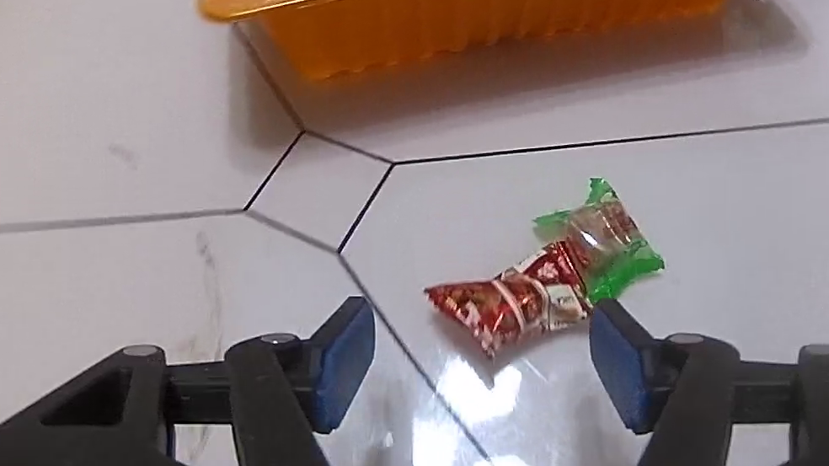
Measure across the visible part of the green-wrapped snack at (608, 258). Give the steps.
Actual span ≈ 3.3 cm
Opposite edges: (574, 210), (628, 285)
Span in the image = √((628 - 574)² + (285 - 210)²) = 92 px
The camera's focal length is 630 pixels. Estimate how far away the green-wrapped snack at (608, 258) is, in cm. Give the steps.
Distance from the camera = focal length · actual span / span in the image = 630 · 3.3 / 92 = 22.6 cm
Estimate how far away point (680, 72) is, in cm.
28.2
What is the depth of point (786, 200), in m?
0.238
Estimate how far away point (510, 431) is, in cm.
18.6
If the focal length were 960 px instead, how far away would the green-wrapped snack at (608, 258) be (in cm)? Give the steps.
Distance from the camera = focal length · actual span / span in the image = 960 · 3.3 / 92 = 34.4 cm
